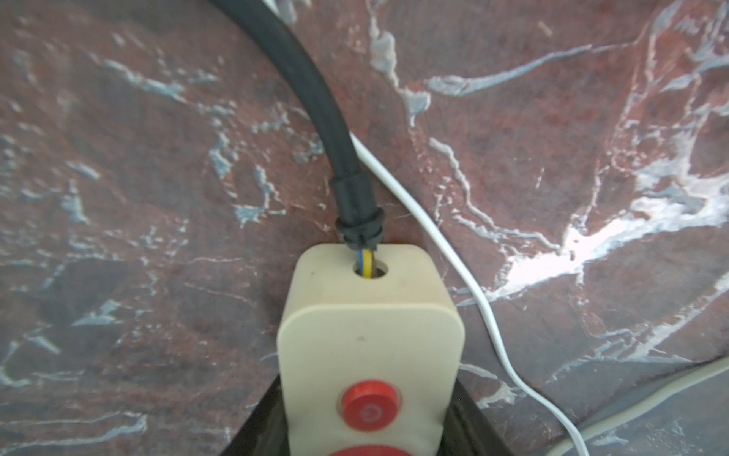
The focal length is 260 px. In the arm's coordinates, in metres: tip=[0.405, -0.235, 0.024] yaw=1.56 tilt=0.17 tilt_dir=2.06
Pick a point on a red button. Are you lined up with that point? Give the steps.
Red button: pixel (370, 406)
Going straight down, the gripper lands at: (364, 371)
Error right in the picture ≈ -0.002 m
Error up in the picture ≈ 0.017 m, ignoring height (the point only appears below the landing spot because of the viewpoint)
Picture right, in the arm's axes = (cos(yaw), sin(yaw)) = (cos(1.56), sin(1.56)) = (0.011, 1.000)
Picture up, in the arm's axes = (-sin(yaw), cos(yaw)) = (-1.000, 0.011)
Move = error right × picture right + error up × picture up = -0.002 × (0.011, 1.000) + 0.017 × (-1.000, 0.011) = (-0.017, -0.002) m
Target = tip + move = (0.405, -0.235) + (-0.017, -0.002) = (0.388, -0.237) m
Length of the move = √((-0.017)² + (-0.002)²) = 0.017 m
Lined up (within 0.02 m)? 0.017 < 0.02, so yes
